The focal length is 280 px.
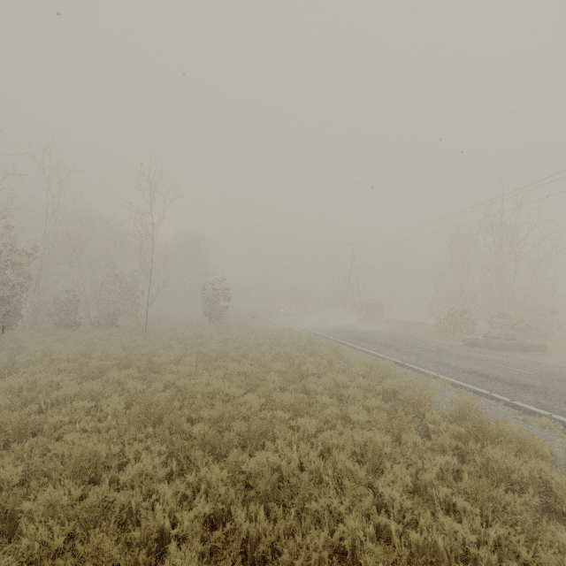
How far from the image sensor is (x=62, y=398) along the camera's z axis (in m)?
7.88

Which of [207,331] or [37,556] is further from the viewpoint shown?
[207,331]

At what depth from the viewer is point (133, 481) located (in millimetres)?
4633

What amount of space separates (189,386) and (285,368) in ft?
13.0

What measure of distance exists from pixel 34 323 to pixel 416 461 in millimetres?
27407

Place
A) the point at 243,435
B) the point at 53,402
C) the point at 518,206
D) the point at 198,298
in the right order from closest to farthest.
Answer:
1. the point at 243,435
2. the point at 53,402
3. the point at 518,206
4. the point at 198,298

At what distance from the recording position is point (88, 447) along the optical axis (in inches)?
190

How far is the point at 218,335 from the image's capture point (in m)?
20.8

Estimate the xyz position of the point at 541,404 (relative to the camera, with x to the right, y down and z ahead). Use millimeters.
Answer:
(7398, 3478, 8094)

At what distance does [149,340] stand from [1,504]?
1499 cm

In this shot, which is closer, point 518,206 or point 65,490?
point 65,490

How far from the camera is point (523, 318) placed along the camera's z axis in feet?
72.7

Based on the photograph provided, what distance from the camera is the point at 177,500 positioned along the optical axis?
4203 mm

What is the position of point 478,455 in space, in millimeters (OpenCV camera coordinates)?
(3907, 3431, 5645)

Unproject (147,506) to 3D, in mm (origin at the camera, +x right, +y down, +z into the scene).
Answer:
(-1943, 3196, 4051)

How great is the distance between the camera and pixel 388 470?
5094mm

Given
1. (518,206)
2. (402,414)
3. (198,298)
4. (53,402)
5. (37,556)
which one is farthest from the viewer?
(198,298)

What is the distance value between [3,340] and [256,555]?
19.7 metres

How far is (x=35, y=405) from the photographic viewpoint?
7.37 m

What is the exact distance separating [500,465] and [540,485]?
52 cm

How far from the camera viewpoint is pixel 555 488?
14.3ft

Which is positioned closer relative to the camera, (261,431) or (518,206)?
(261,431)
